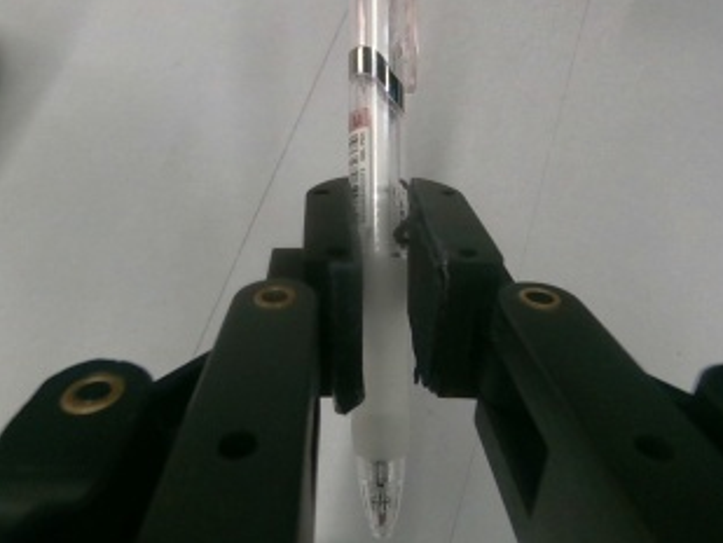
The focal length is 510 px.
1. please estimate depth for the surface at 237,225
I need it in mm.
173 mm.
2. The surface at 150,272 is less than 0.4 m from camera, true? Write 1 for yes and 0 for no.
1
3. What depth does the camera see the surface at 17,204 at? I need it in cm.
17.2 cm.
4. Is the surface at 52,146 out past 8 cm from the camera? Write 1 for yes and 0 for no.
1
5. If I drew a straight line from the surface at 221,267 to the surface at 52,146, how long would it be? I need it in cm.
7.9 cm.
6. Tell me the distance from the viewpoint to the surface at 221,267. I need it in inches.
6.6 in.
